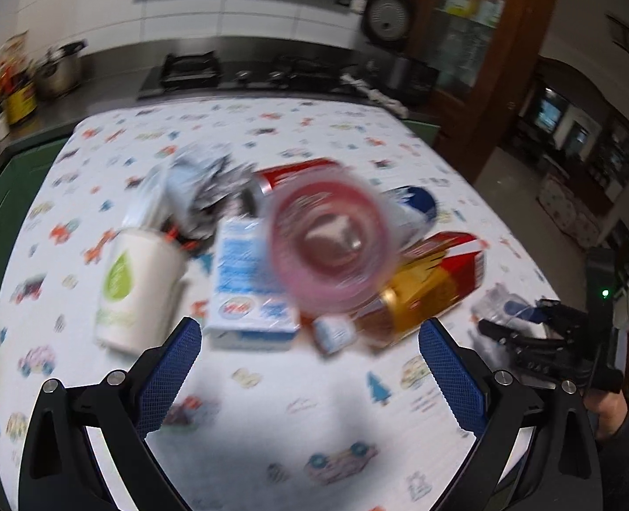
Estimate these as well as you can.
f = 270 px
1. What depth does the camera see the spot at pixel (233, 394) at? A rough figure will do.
7 in.
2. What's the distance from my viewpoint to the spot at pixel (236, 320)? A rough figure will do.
7 in.
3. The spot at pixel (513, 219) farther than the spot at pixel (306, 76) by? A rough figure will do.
52 in.
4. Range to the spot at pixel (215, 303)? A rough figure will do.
7 in.
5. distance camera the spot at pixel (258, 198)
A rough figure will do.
9 in.
